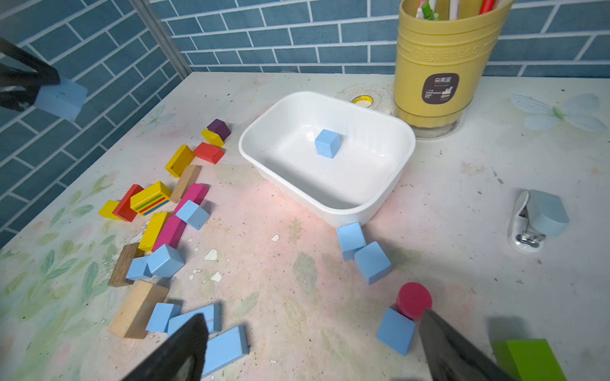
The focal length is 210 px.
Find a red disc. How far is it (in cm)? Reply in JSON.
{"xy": [414, 299], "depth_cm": 21.1}
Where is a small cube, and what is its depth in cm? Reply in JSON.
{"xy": [329, 139], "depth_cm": 35.3}
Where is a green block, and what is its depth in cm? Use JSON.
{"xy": [526, 359], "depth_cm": 17.4}
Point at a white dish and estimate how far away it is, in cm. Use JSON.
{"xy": [344, 185], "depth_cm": 33.5}
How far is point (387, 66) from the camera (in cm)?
48.3
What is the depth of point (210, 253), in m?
0.327
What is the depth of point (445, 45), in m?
0.239
